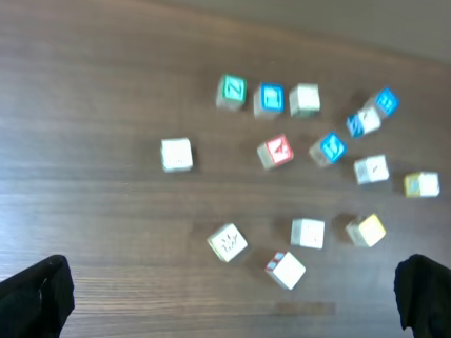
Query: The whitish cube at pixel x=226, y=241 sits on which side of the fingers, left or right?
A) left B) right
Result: A)
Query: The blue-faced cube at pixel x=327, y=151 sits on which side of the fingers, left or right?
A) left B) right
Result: B)
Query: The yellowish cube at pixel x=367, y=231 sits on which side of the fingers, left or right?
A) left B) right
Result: B)
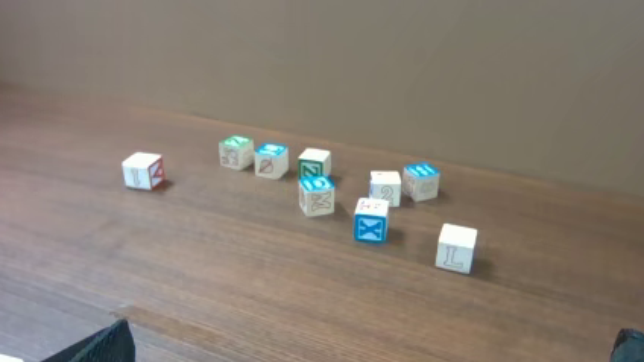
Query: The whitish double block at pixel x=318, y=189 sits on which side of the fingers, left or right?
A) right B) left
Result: B)
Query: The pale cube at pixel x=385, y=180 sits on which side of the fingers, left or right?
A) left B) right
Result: B)
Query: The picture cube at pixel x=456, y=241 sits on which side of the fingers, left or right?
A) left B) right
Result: B)
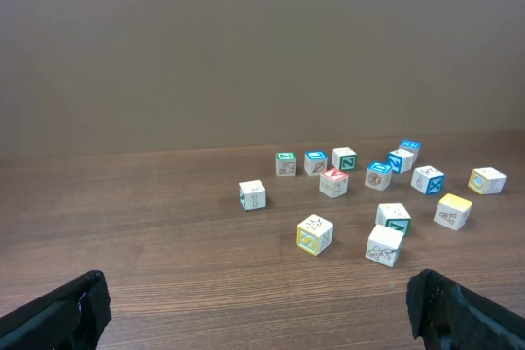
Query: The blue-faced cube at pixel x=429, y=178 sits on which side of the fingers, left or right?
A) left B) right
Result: B)
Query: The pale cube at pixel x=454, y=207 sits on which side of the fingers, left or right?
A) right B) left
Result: A)
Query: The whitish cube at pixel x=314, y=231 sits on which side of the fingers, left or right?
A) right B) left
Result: A)
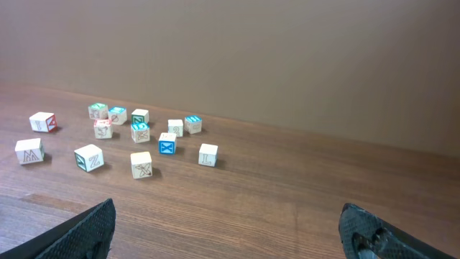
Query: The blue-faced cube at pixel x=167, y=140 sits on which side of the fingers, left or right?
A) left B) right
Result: A)
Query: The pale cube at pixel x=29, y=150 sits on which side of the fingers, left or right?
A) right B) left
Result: B)
